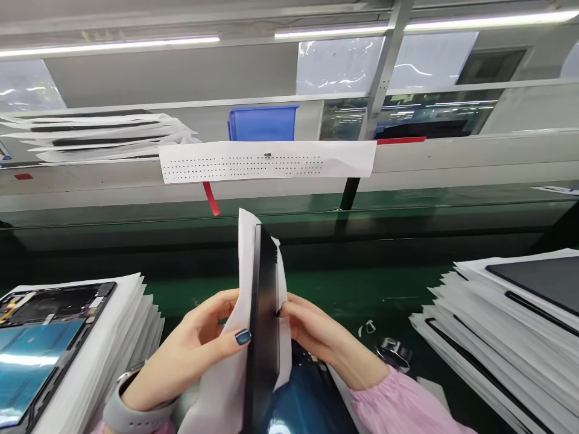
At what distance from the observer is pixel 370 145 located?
29.3 cm

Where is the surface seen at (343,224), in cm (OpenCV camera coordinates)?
(29.4, 5.7, 125.7)

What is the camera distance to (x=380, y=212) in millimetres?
1232

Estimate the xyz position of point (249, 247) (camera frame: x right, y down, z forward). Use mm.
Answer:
(-47, 46, 206)

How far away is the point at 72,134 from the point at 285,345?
0.492 meters

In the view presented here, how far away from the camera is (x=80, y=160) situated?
0.619 feet

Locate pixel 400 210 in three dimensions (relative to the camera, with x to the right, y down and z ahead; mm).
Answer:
(563, -45, 1225)

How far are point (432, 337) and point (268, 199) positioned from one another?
148.4cm

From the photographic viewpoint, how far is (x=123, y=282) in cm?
25.3

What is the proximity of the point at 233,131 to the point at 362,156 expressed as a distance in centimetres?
44.1

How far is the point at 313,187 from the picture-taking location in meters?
1.360

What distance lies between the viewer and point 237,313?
167 millimetres

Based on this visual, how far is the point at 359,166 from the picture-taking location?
298 mm

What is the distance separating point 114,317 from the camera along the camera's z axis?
197mm

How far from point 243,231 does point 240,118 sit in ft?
1.739

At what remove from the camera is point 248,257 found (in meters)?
0.199

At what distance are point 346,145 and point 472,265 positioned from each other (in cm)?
30.4

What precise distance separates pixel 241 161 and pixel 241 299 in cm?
21.5
